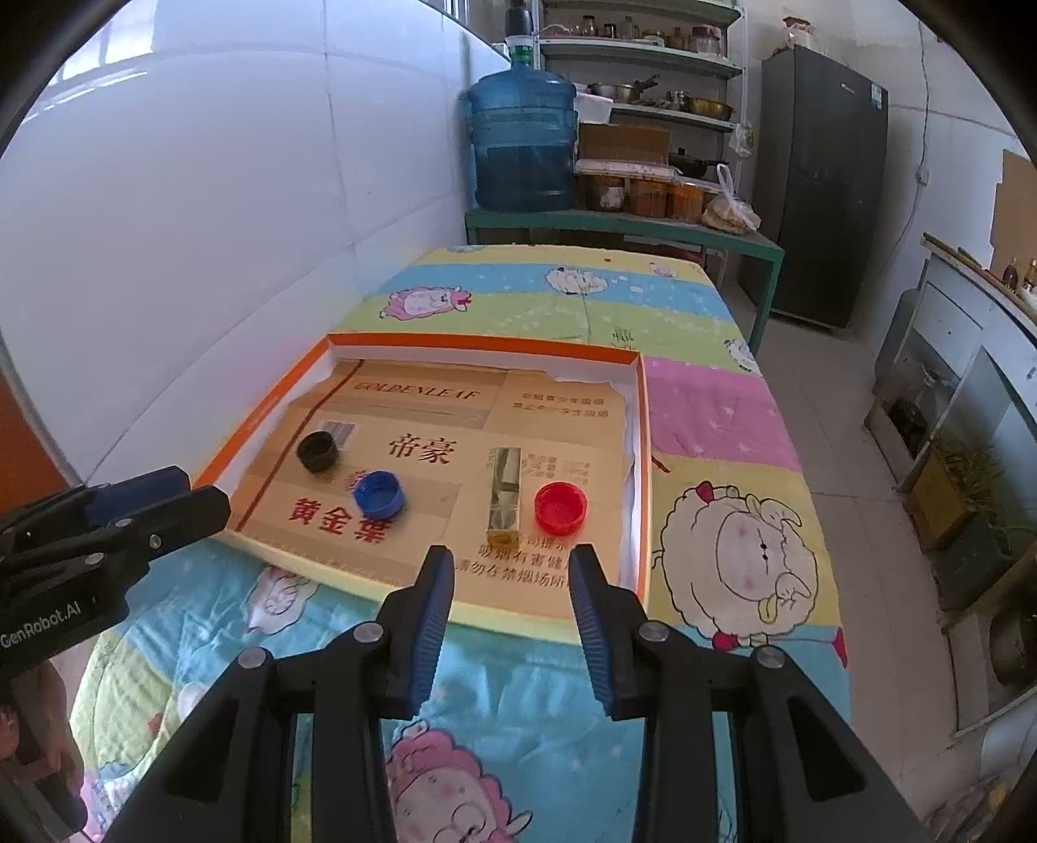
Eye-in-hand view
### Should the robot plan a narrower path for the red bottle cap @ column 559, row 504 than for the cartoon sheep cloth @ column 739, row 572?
yes

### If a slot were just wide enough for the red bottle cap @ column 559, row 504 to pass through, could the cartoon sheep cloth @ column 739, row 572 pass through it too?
no

